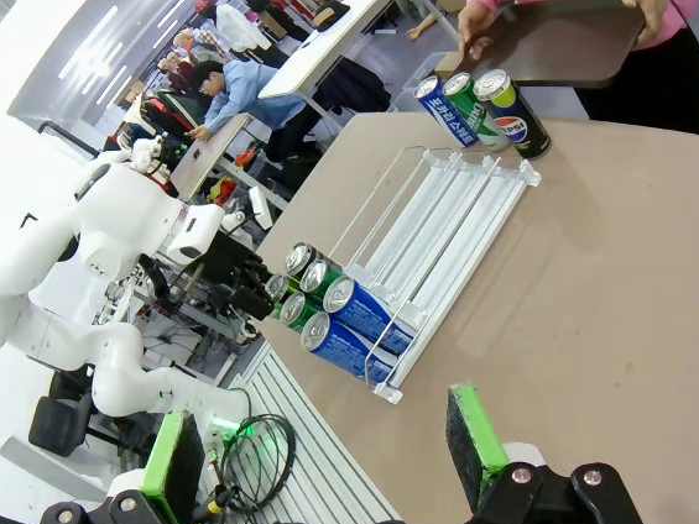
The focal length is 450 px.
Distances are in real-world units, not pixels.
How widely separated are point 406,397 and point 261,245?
0.721 metres

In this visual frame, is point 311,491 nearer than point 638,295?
No

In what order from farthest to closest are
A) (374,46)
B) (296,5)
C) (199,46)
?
(374,46)
(296,5)
(199,46)

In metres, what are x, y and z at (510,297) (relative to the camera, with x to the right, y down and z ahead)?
(0.200, 0.042, 0.534)

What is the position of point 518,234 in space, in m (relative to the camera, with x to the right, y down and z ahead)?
(0.228, -0.039, 0.576)

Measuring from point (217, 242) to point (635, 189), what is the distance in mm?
543

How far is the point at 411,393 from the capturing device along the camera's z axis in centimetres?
56.8

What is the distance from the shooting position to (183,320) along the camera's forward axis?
325.3 cm

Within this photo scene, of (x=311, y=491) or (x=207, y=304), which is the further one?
(x=207, y=304)

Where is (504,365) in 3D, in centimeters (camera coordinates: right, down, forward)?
(17.9, 11.8, 49.0)

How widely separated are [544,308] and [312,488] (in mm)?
578

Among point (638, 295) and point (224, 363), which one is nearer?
point (638, 295)

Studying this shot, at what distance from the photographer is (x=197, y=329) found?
11.187ft

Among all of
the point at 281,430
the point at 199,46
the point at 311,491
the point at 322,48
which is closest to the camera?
the point at 311,491

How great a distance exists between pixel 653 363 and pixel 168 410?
960 millimetres

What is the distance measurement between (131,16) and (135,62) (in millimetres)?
521

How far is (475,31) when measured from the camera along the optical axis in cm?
77.8

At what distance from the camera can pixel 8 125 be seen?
303.5 cm

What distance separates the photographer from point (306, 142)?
3.174 metres

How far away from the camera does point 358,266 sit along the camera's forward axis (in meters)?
0.760

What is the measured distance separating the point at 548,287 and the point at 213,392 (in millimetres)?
833

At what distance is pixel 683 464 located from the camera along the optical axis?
287 millimetres

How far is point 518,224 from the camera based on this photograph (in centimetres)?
58.6
